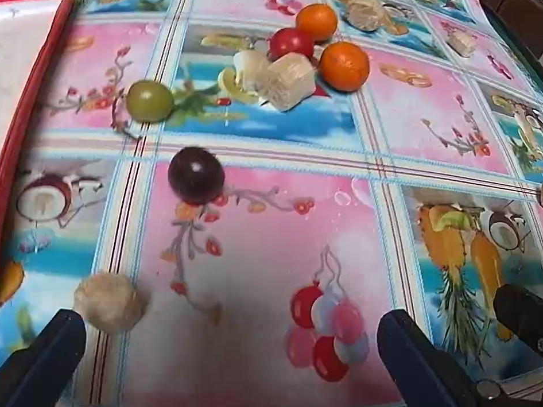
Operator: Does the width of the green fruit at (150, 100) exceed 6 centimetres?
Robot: nope
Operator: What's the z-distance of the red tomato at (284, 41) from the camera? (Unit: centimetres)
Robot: roughly 21.9 centimetres
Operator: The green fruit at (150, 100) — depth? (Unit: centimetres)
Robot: roughly 18.7 centimetres
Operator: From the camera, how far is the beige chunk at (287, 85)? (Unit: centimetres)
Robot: roughly 20.0 centimetres
